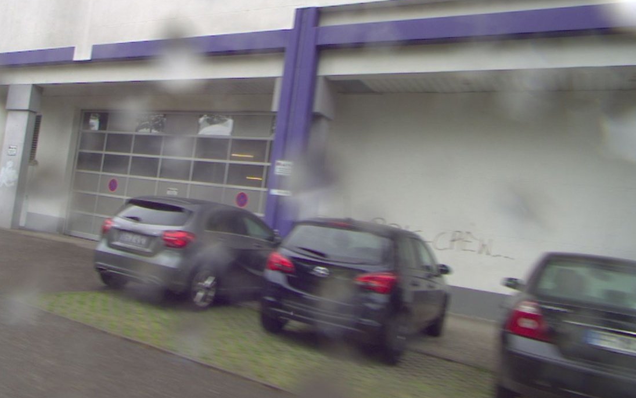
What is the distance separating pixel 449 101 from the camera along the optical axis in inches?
520

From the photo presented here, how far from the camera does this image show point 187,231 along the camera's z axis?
745cm

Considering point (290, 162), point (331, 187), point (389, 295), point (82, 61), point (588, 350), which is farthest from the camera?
point (82, 61)

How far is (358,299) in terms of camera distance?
20.5 ft

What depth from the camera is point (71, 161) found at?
18304mm

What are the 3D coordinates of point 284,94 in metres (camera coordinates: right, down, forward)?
(-0.74, -2.16, 12.39)

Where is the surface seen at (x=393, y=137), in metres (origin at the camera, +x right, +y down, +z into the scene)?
(1.69, -1.37, 13.65)

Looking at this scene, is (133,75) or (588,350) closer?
(588,350)

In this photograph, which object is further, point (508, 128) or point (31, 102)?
point (31, 102)

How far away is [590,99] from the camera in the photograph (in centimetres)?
1211

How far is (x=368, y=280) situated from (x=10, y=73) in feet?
51.8

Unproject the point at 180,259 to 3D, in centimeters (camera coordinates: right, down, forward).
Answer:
(-178, 75, 723)

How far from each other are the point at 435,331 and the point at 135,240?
4494 millimetres

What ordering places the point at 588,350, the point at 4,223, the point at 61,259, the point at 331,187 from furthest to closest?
the point at 4,223 → the point at 331,187 → the point at 61,259 → the point at 588,350

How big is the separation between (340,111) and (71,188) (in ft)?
32.6

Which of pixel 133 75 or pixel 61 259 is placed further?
pixel 133 75

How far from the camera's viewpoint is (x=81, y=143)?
1855 centimetres

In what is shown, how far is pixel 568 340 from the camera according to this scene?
467 centimetres

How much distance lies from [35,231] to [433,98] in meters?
12.9

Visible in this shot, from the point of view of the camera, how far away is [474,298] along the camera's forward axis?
1253 cm

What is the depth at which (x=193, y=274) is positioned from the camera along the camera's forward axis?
728 cm

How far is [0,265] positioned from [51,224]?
10.3 meters

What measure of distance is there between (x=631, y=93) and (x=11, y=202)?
53.0 ft
